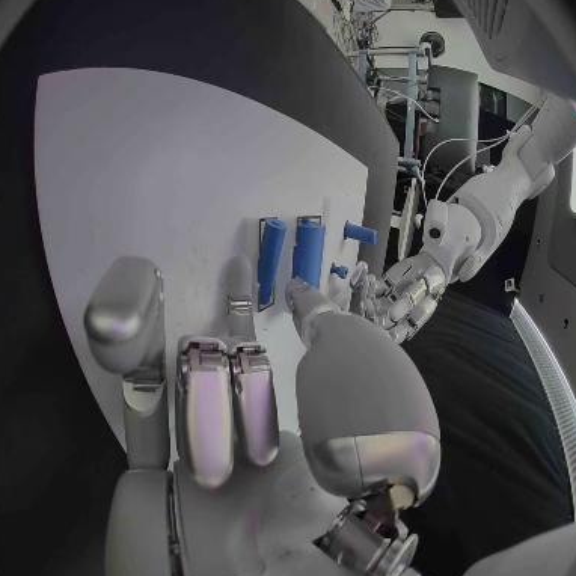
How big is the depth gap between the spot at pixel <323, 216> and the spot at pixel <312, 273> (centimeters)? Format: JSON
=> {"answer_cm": 5}
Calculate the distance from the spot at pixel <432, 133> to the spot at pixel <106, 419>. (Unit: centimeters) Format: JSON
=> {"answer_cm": 169}
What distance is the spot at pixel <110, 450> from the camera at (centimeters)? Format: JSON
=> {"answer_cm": 8}
